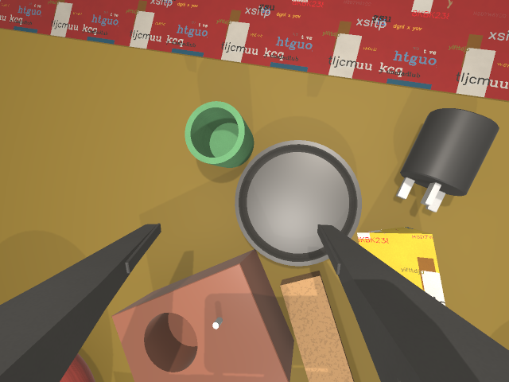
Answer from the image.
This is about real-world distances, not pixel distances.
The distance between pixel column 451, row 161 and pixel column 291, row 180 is 4 in.
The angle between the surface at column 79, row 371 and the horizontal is 67 deg.
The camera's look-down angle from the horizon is 78 deg.
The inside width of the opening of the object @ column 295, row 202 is 4 in.
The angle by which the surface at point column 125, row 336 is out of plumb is 90 deg.
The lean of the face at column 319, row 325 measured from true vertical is 90 deg.
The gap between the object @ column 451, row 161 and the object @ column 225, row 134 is 4 in.
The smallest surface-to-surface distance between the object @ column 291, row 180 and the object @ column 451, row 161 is 1 in.
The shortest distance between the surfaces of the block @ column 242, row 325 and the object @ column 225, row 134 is 3 in.
